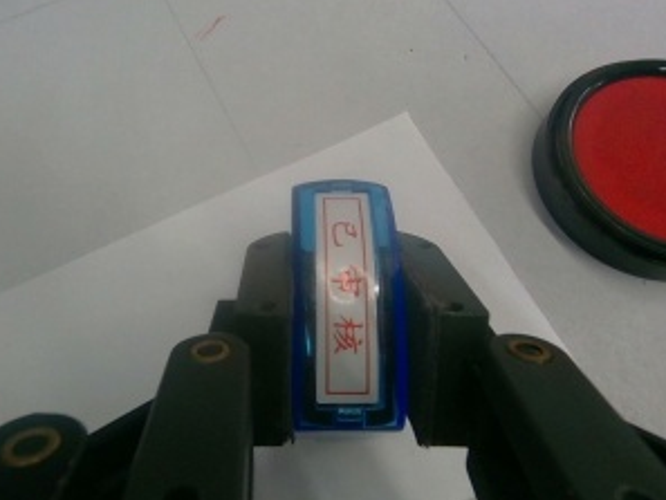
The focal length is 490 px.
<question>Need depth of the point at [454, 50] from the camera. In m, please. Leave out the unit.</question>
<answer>0.173</answer>
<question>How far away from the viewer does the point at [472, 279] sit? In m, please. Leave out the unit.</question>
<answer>0.145</answer>
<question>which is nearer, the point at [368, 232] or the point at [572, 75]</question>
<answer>point at [368, 232]</answer>
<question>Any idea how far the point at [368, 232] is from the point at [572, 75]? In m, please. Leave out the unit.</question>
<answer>0.122</answer>
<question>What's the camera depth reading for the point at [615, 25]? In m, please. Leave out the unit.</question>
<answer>0.179</answer>
